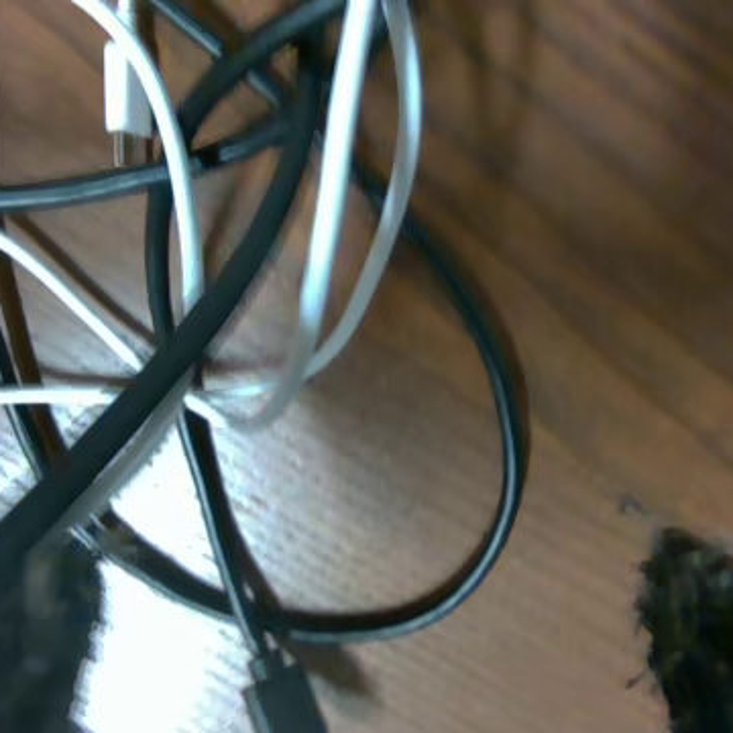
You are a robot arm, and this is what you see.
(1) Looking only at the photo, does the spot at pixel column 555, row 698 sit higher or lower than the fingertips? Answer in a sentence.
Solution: The spot at pixel column 555, row 698 is lower in the photo.
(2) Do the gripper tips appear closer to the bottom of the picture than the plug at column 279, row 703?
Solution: No.
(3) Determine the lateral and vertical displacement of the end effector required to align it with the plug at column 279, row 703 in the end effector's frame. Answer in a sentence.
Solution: Aligning the claw with the plug at column 279, row 703 in the end effector's frame takes 0.019 m to the left and 0.070 m down.
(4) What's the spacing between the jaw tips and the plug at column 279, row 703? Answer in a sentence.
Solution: The distance from the fingertips to the plug at column 279, row 703 is 0.082 m.
